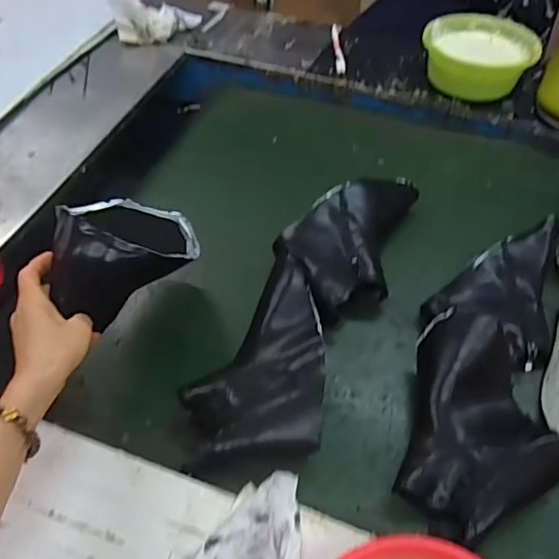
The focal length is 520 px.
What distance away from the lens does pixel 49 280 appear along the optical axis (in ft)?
1.763

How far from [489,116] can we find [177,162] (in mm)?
542

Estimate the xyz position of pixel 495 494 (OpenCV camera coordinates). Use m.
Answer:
(0.209, 0.210, 0.481)

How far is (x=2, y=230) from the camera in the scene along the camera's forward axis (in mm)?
744

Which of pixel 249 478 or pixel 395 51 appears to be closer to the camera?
pixel 249 478

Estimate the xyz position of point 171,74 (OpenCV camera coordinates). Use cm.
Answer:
(-20.3, -37.9, 105.7)

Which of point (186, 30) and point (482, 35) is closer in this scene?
point (482, 35)

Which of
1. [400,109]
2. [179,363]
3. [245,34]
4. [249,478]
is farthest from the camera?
[245,34]

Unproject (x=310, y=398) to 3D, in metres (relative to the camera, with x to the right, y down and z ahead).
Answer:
(0.034, 0.131, 0.550)

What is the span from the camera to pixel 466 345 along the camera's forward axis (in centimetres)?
57.4

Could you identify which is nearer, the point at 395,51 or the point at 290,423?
the point at 290,423

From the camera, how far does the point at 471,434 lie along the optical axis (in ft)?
1.736

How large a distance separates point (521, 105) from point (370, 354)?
0.569m

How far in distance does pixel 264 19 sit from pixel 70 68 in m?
0.430

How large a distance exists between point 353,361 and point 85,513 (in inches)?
13.63

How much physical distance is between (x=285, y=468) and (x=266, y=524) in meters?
0.067

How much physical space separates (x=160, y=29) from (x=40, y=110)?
0.959ft

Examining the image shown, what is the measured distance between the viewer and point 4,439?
397 millimetres

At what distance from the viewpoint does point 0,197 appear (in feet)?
2.616

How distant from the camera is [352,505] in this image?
0.522 metres

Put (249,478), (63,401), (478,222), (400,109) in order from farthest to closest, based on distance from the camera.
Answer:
1. (400,109)
2. (478,222)
3. (63,401)
4. (249,478)

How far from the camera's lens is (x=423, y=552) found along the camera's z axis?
39.5 cm

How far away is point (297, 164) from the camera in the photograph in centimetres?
93.9
